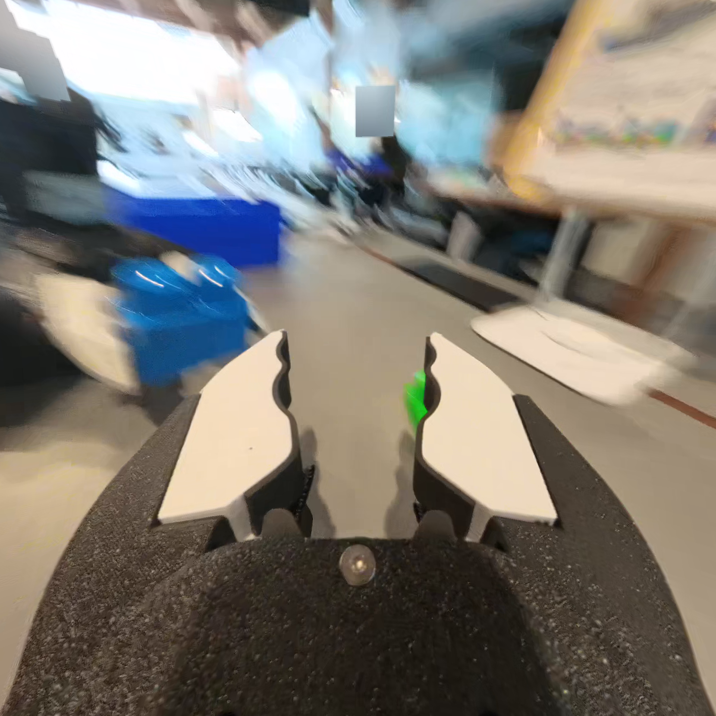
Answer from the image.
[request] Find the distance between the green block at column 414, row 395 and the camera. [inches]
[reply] 9.4 in.
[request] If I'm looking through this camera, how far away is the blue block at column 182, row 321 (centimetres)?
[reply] 15.8 cm.
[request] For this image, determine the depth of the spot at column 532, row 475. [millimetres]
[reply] 67 mm.
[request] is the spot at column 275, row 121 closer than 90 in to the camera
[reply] No.
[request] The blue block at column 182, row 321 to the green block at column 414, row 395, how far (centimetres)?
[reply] 16.7 cm.
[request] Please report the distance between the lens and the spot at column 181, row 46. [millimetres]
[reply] 4075 mm.
